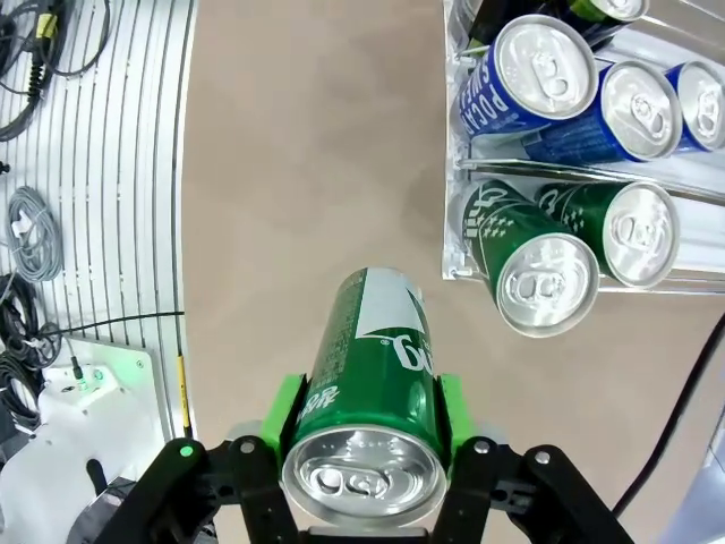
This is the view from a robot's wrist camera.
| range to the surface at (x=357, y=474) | 10.4 cm |
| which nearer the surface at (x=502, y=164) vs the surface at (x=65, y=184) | the surface at (x=502, y=164) |
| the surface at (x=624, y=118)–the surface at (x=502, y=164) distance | 13.7 cm |
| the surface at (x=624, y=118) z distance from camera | 15.3 cm |
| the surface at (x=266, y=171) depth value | 31.2 cm |
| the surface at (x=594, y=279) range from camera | 16.8 cm |
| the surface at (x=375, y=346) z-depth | 13.4 cm |
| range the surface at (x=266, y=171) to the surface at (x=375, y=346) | 22.5 cm |
